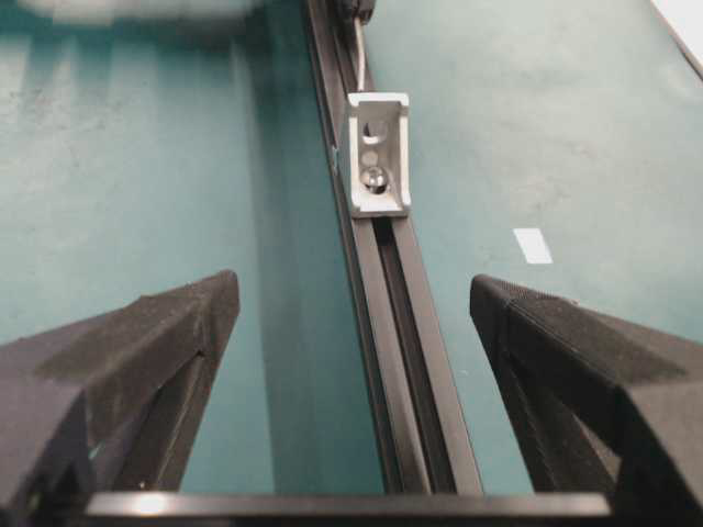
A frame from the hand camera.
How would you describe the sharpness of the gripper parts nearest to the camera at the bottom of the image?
Somewhat blurred

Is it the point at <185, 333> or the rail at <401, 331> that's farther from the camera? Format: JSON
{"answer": "rail at <401, 331>"}

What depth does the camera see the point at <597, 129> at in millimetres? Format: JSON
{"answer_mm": 322}

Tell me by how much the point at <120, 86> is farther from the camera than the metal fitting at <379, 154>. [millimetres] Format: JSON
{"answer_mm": 75}

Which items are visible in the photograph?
Gripper jaws, a slotted metal rail, a silver bracket with a screw, a cable, a small white patch and a green surface

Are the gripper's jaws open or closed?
The gripper's jaws are open, with a wide gap between them.

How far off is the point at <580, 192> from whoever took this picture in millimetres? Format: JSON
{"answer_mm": 292}

